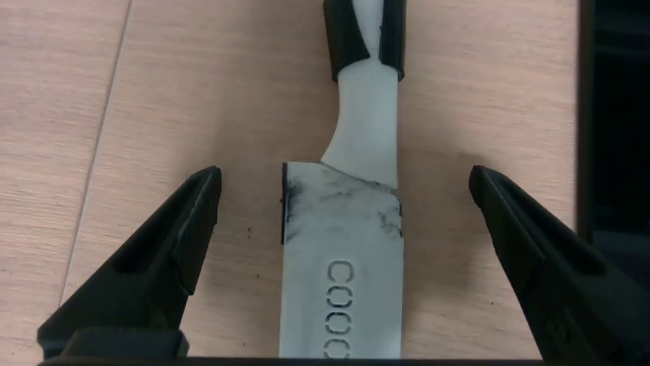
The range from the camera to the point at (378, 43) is 0.118 metres.
